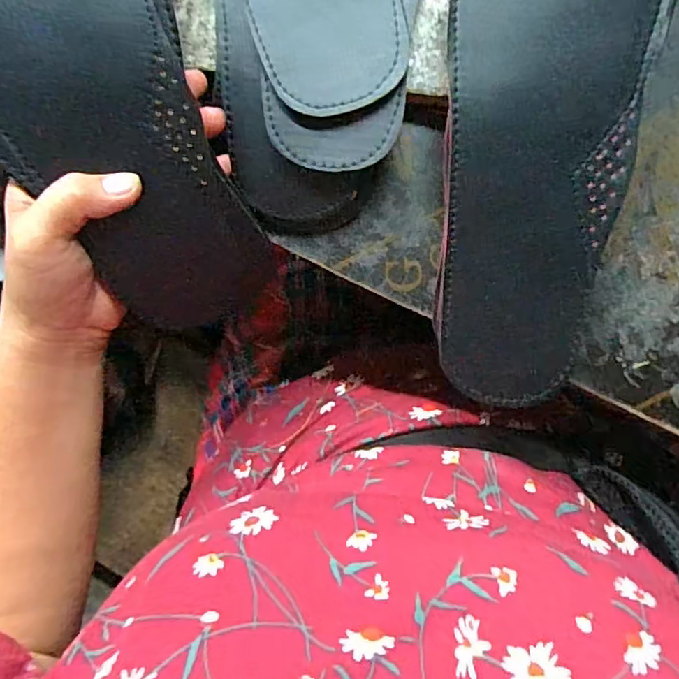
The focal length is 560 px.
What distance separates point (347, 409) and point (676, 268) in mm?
215

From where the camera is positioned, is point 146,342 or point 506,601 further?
point 146,342

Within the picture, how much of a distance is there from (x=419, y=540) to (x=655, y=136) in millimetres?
227

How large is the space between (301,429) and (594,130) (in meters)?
0.253

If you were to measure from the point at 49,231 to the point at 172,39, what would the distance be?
4.05 inches

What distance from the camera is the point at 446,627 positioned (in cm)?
23.0

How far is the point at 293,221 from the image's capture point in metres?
0.285

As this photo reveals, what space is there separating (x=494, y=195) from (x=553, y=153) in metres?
0.033

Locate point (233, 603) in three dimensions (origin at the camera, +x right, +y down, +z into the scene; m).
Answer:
(-0.040, 0.099, 0.232)

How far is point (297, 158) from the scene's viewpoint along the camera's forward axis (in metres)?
0.256

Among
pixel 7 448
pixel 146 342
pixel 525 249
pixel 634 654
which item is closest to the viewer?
pixel 634 654

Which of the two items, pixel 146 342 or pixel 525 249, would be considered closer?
pixel 525 249

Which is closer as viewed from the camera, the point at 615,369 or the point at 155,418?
the point at 615,369

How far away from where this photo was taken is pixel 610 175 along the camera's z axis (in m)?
0.251

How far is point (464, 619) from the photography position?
0.233 m

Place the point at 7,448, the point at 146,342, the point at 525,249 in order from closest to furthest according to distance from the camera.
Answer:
the point at 525,249 → the point at 7,448 → the point at 146,342

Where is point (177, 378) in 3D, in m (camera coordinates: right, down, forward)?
(-0.166, 0.037, 0.592)

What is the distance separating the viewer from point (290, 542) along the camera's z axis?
0.255m

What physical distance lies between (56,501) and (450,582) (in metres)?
0.214

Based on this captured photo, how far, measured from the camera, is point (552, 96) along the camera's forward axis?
9.54 inches

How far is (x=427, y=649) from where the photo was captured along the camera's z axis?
221 mm

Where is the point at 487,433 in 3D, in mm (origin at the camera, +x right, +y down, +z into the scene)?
(96, 58, 369)

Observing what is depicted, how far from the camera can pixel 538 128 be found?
0.247 metres
